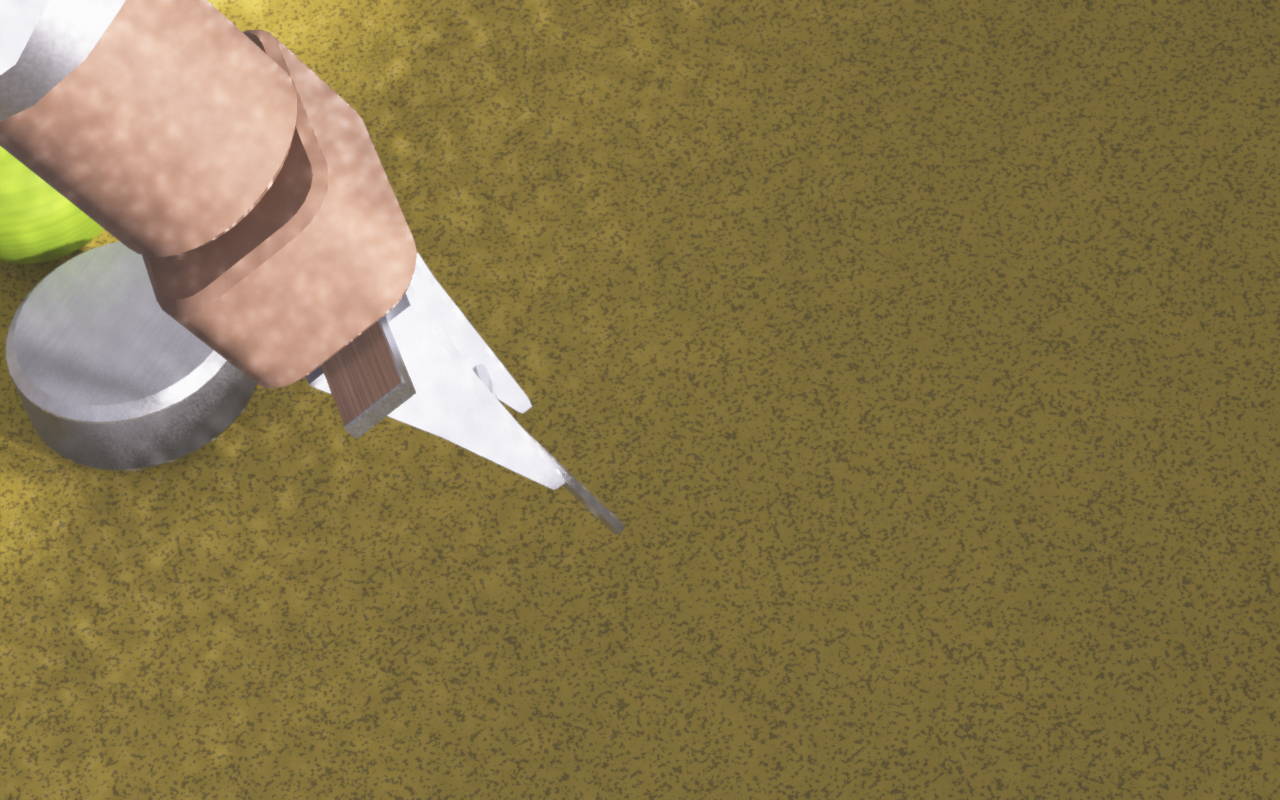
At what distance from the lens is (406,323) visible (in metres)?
0.79

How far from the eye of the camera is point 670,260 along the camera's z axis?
1.08m

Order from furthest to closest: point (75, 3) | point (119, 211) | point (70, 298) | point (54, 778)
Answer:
point (70, 298)
point (54, 778)
point (119, 211)
point (75, 3)

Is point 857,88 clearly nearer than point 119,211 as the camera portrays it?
No

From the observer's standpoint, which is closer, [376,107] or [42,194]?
[42,194]

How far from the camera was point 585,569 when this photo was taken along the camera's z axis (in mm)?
1001

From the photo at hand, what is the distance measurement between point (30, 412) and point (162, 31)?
0.35m

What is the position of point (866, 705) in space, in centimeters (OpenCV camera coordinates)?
(7.1, 9.6, 95.3)

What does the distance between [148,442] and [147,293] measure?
0.06 metres

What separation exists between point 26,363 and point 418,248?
15.1 centimetres

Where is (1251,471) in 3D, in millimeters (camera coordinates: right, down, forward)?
(201, 24, 993)

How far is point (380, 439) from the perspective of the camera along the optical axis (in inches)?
41.26

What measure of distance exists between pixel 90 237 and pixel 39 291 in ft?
0.15

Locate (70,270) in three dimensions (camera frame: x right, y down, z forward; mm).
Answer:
(-202, -46, 1070)

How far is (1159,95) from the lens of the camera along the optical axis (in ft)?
3.63

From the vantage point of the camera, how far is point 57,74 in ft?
2.30

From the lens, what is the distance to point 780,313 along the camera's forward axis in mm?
1062

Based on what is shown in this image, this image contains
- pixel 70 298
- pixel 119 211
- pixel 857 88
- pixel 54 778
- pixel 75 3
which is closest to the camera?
pixel 75 3

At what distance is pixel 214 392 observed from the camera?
1.04 meters

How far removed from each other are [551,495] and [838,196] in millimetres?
164

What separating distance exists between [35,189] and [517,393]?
270mm

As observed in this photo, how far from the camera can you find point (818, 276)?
107.1cm
